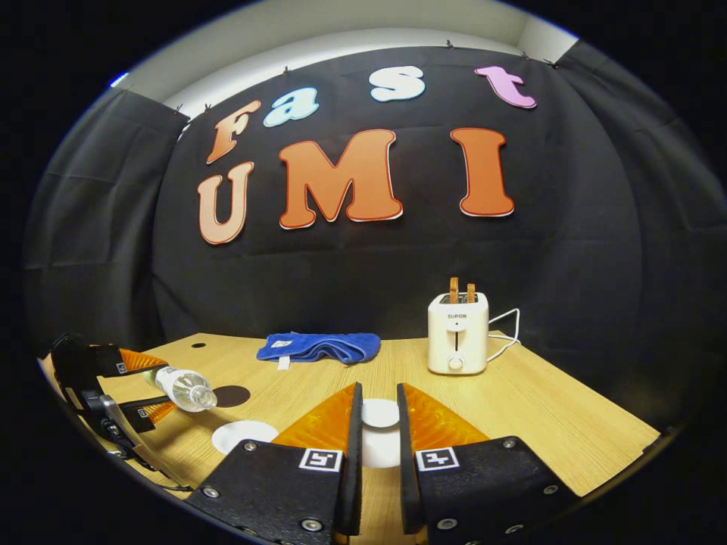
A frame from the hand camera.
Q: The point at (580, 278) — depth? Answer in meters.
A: 0.46 m.
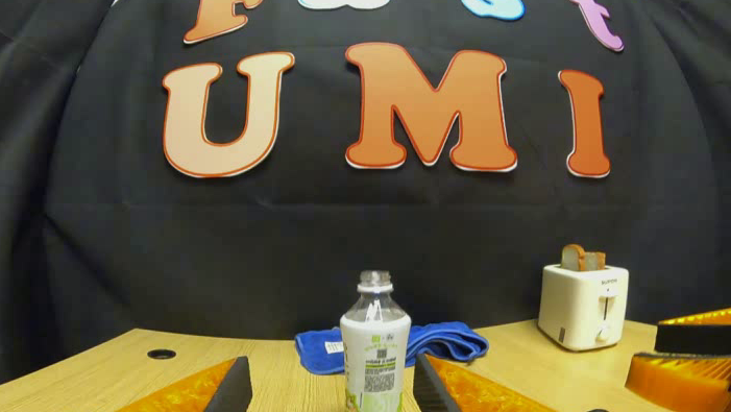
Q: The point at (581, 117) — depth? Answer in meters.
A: 0.69 m.
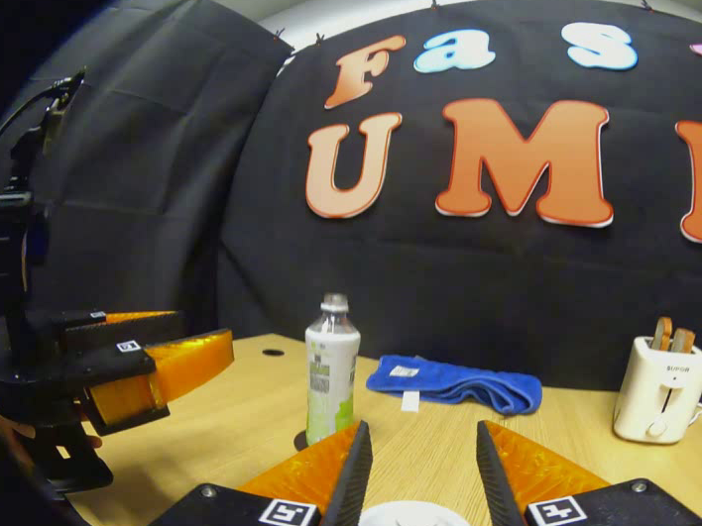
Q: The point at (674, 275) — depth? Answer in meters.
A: 0.34 m.
